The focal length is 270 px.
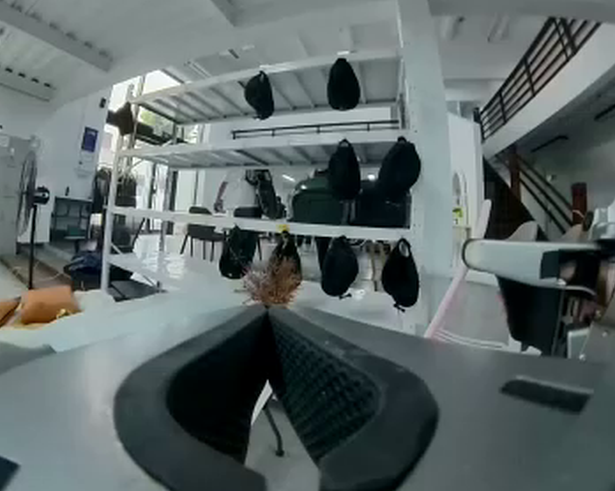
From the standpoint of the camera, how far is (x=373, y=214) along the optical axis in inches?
51.49

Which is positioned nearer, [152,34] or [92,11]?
[92,11]

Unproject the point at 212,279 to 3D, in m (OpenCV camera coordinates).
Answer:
(-0.557, 0.222, 1.561)

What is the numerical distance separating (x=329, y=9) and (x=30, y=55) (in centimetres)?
378.1

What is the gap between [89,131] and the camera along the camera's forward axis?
11.661 ft

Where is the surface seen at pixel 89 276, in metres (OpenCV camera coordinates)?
(-1.753, 0.349, 1.793)

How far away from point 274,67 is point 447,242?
4.352ft

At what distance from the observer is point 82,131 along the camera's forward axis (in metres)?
3.407

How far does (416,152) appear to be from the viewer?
0.990m

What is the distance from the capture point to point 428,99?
54.05 inches

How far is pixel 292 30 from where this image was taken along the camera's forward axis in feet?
5.728

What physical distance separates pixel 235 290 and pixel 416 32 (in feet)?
6.313

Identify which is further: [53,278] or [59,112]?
[59,112]

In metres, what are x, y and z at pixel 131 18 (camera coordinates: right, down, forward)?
(-1.628, -2.100, 1.567)

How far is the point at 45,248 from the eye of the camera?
10.119ft

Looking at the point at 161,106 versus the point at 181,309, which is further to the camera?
the point at 161,106

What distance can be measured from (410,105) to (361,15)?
124.4 centimetres

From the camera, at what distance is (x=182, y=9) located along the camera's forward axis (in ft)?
5.200

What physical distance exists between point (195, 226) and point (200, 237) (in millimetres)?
151

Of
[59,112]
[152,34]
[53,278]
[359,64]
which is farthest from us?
[59,112]

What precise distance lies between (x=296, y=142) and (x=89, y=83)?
356.2cm

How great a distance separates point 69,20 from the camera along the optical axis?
1350 mm

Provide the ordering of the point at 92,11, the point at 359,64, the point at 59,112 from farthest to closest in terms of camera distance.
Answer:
the point at 59,112 → the point at 92,11 → the point at 359,64
